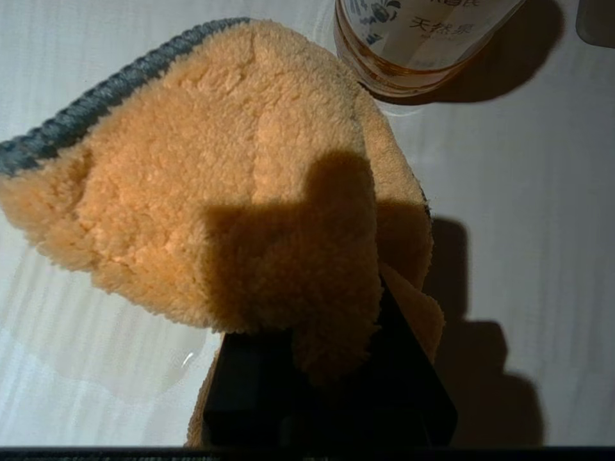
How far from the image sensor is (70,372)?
0.197 metres

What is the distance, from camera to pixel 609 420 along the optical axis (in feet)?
0.656

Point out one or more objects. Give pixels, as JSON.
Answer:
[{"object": "cloth", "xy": [220, 193]}]

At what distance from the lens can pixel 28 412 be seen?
0.196 meters

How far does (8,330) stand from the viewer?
0.198 metres

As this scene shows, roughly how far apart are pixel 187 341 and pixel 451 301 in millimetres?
129

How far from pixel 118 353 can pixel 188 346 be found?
0.118 feet

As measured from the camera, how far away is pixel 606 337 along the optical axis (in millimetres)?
202

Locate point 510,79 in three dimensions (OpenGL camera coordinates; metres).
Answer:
(0.096, 0.072, -0.205)

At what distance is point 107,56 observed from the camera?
0.673 ft

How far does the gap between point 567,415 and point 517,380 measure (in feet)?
0.088

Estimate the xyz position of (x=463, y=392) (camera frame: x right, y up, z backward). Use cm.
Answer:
(7.3, -7.7, -20.1)

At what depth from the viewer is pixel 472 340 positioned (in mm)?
202

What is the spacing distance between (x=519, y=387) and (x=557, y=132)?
12.2 centimetres

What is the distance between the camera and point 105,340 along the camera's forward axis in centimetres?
19.8
